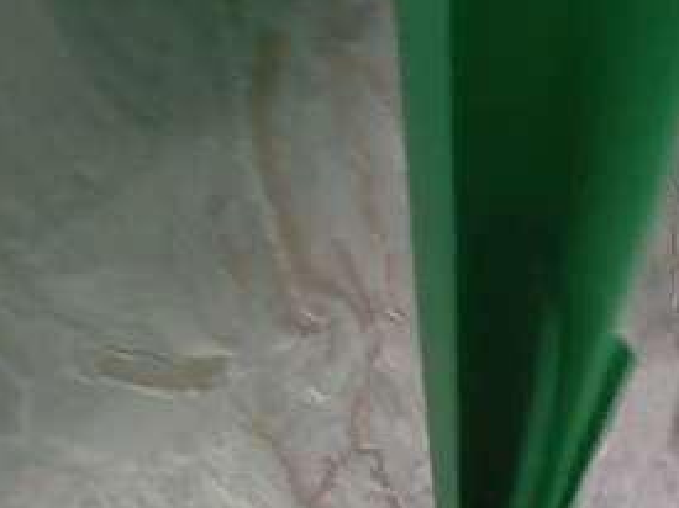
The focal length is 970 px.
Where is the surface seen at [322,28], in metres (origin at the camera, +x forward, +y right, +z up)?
(0.143, -0.002, 0.033)

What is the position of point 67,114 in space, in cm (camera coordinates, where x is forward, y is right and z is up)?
(11.6, -3.1, 1.6)

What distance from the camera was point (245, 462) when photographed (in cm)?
16.2

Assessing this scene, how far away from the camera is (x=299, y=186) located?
5.90 inches

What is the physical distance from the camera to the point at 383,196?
0.167 meters

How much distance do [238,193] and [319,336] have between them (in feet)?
0.117

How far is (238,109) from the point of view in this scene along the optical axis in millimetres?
136

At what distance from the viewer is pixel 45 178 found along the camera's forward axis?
0.383ft

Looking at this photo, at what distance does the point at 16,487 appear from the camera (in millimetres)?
127

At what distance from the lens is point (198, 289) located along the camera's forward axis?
0.141 meters

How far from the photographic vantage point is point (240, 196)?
14.1 centimetres

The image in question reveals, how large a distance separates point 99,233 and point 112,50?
23 millimetres

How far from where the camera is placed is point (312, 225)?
6.12 inches

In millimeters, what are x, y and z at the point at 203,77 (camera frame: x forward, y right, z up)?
(129, -17, 23)

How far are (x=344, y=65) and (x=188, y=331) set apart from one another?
46 mm

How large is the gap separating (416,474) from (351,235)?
2.76 inches
